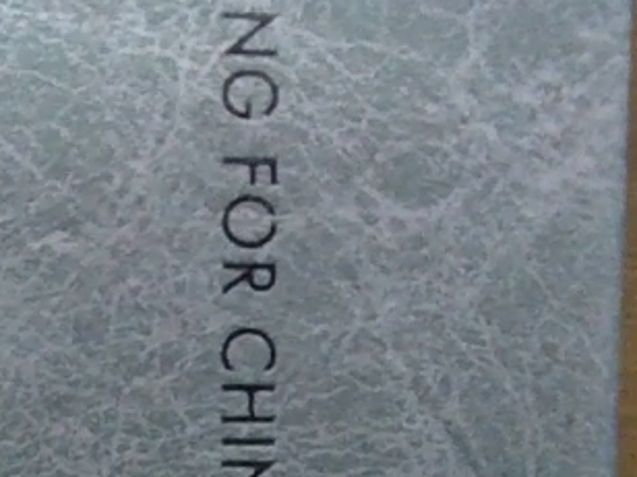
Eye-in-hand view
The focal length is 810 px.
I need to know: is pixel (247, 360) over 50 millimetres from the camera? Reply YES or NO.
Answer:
YES
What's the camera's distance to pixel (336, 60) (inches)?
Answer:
Close to 2.6 inches.
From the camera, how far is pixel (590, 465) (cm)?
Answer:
I'd estimate 6.9 centimetres.
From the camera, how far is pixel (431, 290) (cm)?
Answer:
Roughly 6.7 centimetres from the viewpoint.
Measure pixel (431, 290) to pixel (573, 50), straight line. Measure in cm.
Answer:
Looks like 2.3 centimetres.
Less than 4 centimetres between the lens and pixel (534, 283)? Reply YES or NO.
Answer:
NO
